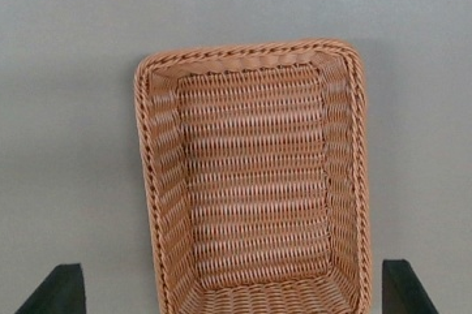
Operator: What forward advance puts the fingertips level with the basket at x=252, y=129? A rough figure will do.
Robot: Approx. 44 cm
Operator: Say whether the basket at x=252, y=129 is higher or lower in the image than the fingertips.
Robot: Higher
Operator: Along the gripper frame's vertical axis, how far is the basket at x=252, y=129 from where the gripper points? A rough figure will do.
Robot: Down 4 cm
